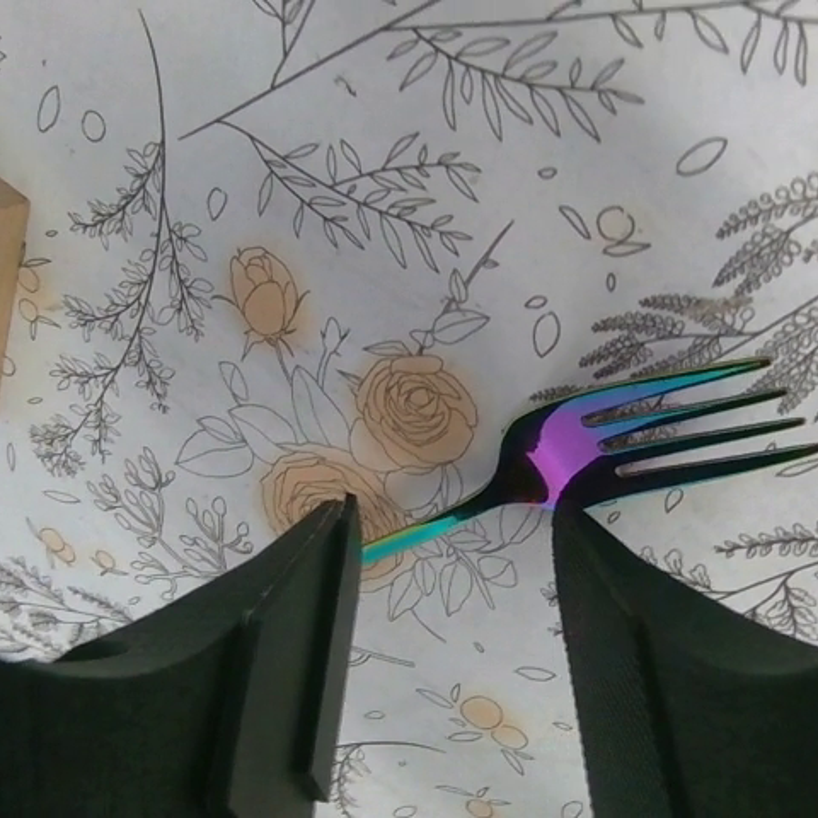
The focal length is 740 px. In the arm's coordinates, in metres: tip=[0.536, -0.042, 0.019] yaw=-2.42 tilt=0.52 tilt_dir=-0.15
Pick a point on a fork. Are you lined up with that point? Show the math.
Fork: at (568, 443)
Going straight down, the gripper lands at: (466, 488)
Error right in the picture ≈ 0.022 m
Error up in the picture ≈ 0.016 m
Picture right, in the arm's axes = (cos(yaw), sin(yaw)) = (cos(-2.42), sin(-2.42)) = (-0.751, -0.661)
Picture up, in the arm's axes = (-sin(yaw), cos(yaw)) = (0.661, -0.751)
Move = error right × picture right + error up × picture up = 0.022 × (-0.751, -0.661) + 0.016 × (0.661, -0.751) = (-0.006, -0.027) m
Target = tip + move = (0.536, -0.042) + (-0.006, -0.027) = (0.530, -0.069) m
Length of the move = √((-0.006)² + (-0.027)²) = 0.028 m
Lined up (within 0.02 m)? 0.028 ≥ 0.02, so no
